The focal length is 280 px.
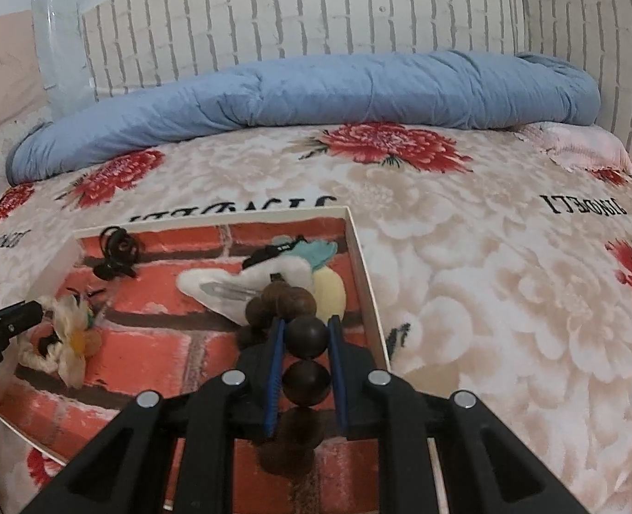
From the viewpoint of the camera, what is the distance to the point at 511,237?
253 mm

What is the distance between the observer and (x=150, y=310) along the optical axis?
20.9 cm

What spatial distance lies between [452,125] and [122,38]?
1.213 metres

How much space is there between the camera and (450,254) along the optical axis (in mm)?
241

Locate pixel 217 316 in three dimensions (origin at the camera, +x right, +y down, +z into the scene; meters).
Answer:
(-0.076, 0.046, 0.206)

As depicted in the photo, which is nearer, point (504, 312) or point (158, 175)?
point (504, 312)

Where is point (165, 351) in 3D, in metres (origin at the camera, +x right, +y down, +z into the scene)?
(-0.110, 0.071, 0.181)

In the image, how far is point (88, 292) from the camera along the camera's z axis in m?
0.222

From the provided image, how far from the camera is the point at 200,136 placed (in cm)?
58.7

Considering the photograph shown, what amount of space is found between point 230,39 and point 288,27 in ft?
0.696

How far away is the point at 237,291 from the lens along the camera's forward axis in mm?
198

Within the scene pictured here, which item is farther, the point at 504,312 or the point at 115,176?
the point at 115,176

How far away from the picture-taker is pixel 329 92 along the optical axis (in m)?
0.535

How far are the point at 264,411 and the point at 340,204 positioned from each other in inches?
10.89

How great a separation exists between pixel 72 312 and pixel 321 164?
35.9cm

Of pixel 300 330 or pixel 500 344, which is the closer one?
pixel 300 330

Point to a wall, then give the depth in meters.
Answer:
(304, 16), 0.718 meters

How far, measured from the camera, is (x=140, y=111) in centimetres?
54.0
